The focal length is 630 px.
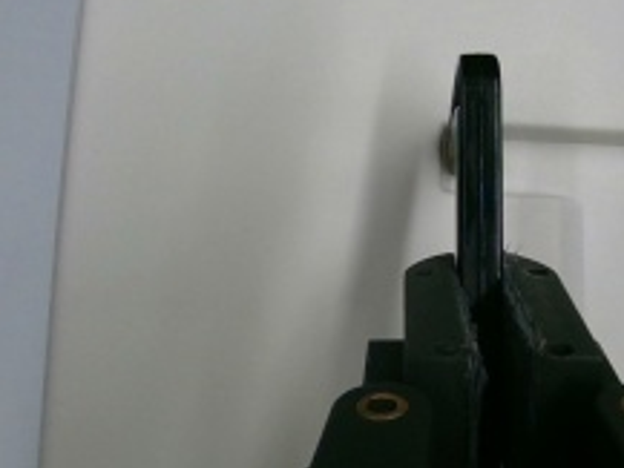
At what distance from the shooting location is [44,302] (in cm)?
36.0

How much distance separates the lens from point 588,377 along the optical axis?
73 mm

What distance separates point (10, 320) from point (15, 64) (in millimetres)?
154

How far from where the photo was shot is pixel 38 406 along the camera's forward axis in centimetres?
34.4

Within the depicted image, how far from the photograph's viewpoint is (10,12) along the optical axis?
0.418 m

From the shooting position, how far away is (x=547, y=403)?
0.074 metres

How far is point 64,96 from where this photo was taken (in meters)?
0.398

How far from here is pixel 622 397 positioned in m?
0.069

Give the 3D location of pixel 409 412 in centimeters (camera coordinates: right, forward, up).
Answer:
(1.1, 7.0, -2.0)

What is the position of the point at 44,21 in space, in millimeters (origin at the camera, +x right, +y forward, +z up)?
(-158, 414, 128)

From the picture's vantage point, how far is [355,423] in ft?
0.227

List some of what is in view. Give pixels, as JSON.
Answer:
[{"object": "white lid", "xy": [245, 208]}, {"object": "thin black handle", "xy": [478, 162]}]
